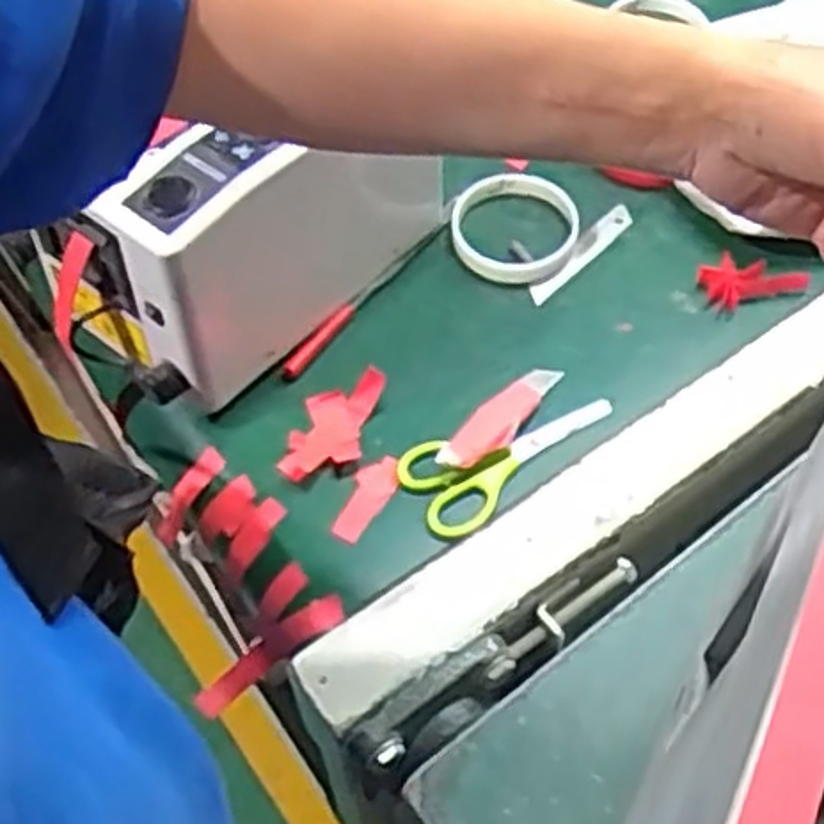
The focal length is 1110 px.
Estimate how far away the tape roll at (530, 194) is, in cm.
74.1
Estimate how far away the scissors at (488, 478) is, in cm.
64.5
